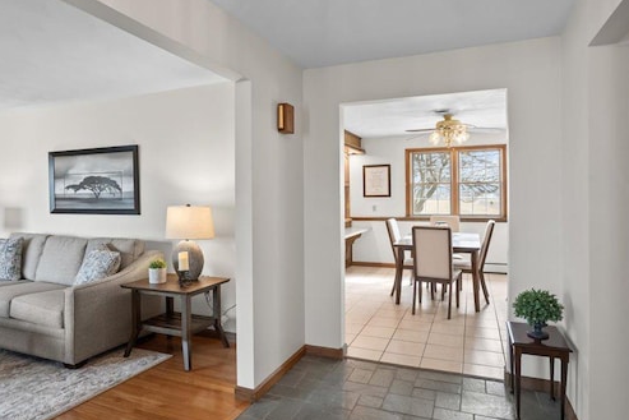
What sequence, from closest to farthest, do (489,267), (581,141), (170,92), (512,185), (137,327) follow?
1. (581,141)
2. (512,185)
3. (137,327)
4. (170,92)
5. (489,267)

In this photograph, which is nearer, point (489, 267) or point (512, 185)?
point (512, 185)

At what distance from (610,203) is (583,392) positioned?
39.6 inches

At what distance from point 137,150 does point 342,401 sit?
10.5 feet

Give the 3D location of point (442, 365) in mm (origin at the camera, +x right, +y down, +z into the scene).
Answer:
(1002, 1227, 3270)

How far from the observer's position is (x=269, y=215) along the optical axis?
114 inches

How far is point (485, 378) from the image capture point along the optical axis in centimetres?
306

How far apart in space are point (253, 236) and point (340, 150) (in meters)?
1.13

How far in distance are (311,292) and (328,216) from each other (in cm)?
66

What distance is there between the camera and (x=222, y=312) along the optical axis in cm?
393

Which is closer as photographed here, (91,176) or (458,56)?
(458,56)

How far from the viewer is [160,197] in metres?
4.19

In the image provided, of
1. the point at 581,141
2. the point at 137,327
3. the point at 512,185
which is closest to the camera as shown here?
the point at 581,141

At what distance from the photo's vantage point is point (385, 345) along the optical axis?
12.2 feet

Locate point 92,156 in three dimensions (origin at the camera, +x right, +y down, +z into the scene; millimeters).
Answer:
(-2494, -602, 4504)

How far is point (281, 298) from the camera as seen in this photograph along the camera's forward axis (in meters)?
3.08

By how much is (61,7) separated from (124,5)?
92cm

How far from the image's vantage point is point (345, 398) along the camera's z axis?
273 cm

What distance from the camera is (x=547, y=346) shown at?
7.69ft

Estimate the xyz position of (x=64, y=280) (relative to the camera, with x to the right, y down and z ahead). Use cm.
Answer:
(-244, 68, 391)

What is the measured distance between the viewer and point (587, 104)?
2.12 m

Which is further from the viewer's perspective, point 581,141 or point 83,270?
point 83,270

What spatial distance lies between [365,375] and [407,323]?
138 centimetres
